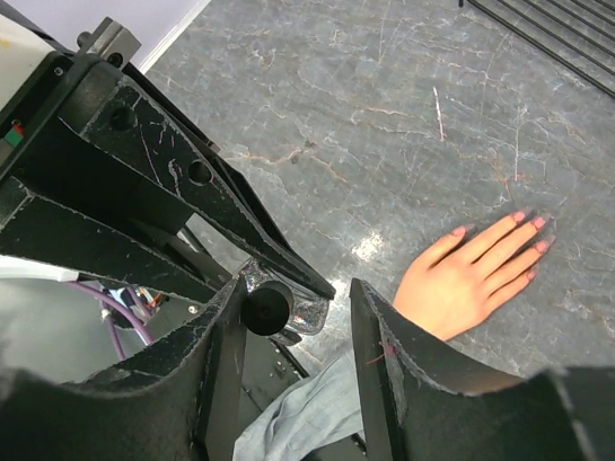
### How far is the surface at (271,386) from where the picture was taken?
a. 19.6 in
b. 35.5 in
a.

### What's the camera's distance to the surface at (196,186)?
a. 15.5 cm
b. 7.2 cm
a.

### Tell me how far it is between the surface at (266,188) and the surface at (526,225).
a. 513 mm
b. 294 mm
b.

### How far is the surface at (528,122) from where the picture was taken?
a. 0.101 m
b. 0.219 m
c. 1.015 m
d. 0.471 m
d.

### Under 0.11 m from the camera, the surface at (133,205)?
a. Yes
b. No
b.

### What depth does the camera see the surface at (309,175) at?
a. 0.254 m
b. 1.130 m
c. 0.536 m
c.

